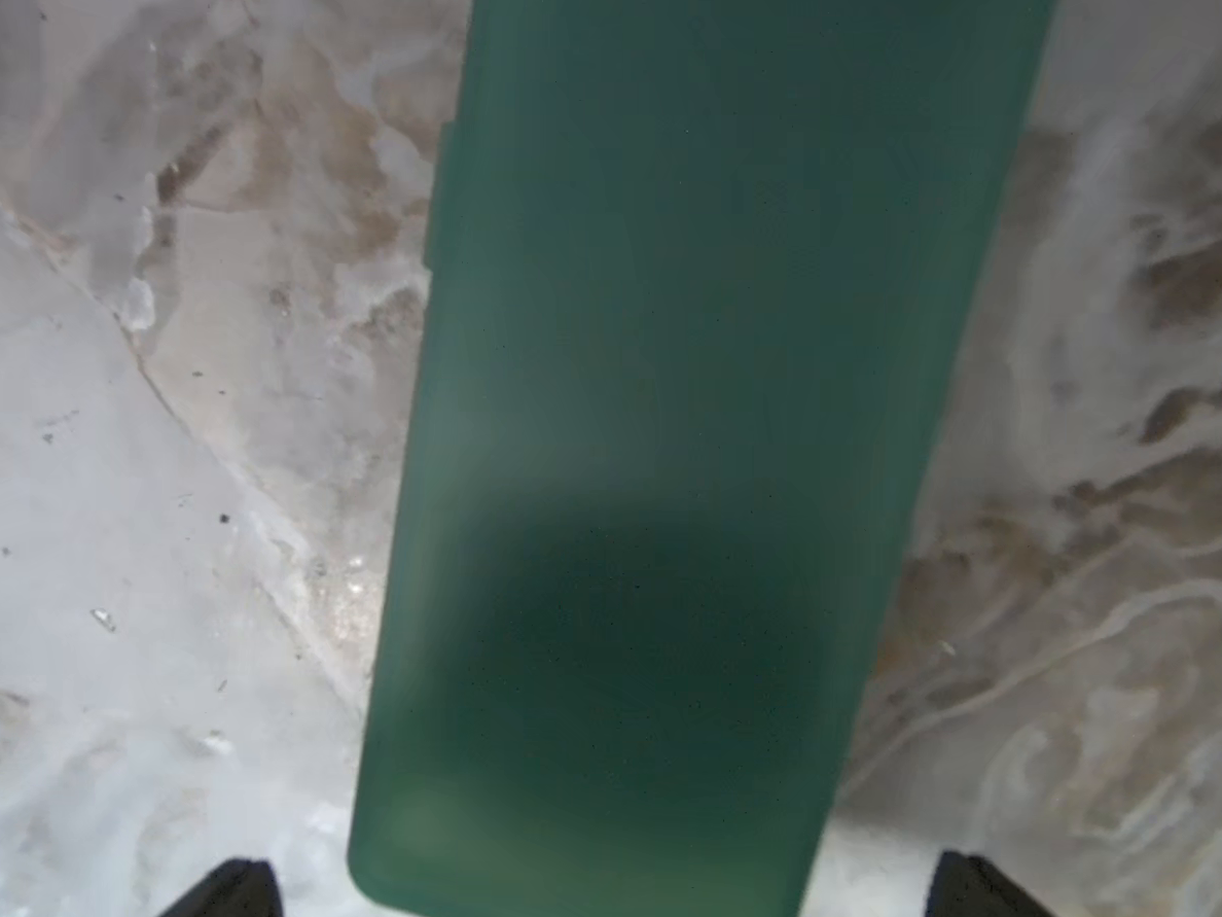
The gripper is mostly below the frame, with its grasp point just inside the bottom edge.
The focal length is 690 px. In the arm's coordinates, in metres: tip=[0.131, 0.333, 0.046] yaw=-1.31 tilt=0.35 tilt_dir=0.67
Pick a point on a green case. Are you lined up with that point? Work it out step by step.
Green case: at (735, 131)
Where the gripper would land: (617, 867)
Error right in the picture ≈ 0.014 m
Error up in the picture ≈ 0.092 m
Picture right, in the arm's axes = (cos(yaw), sin(yaw)) = (cos(-1.31), sin(-1.31)) = (0.258, -0.966)
Picture up, in the arm's axes = (-sin(yaw), cos(yaw)) = (0.966, 0.258)
Move = error right × picture right + error up × picture up = 0.014 × (0.258, -0.966) + 0.092 × (0.966, 0.258) = (0.092, 0.010) m
New position = tip + move = (0.131, 0.333) + (0.092, 0.010) = (0.223, 0.343) m
Length of the move = √(0.092² + 0.010²) = 0.093 m
Lined up (within 0.02 m)? 0.093 ≥ 0.02, so no
